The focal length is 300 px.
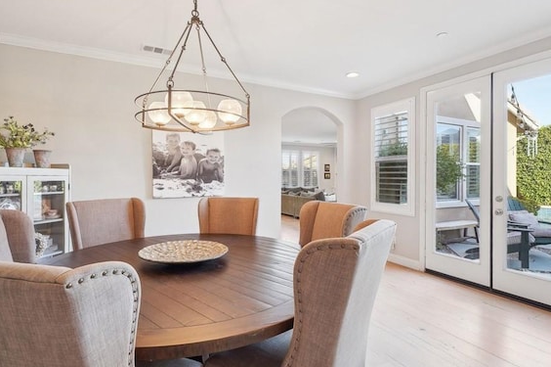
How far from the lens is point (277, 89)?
419cm

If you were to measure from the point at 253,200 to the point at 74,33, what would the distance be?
7.48 ft

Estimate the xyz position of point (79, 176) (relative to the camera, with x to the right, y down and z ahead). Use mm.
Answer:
(-2030, -72, 2981)

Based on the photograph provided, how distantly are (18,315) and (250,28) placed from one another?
8.73 feet

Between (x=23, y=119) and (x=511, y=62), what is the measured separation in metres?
4.87

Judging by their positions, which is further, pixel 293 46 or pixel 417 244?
pixel 417 244

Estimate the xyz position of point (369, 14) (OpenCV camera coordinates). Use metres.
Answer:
(0.77, -1.40, 2.46)

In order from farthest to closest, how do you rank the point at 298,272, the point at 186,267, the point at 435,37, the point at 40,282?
the point at 435,37, the point at 186,267, the point at 298,272, the point at 40,282

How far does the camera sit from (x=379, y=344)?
90.8 inches

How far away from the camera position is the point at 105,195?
3.10 metres

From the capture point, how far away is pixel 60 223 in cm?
271

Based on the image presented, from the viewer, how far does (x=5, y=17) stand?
2346 mm

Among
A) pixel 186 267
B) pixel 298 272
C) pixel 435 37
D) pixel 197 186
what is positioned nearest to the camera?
pixel 298 272

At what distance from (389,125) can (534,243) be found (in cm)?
217

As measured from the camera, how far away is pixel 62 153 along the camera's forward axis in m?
2.90

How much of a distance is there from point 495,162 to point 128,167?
395 centimetres

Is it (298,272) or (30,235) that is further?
(30,235)

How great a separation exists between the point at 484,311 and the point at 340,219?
1847 mm

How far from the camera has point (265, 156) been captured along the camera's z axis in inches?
162

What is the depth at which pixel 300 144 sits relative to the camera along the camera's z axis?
12.0 meters

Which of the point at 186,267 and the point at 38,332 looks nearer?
the point at 38,332

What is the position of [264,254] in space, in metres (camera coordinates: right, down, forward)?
(-0.07, 0.44, 1.85)

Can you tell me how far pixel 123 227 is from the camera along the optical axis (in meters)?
2.37
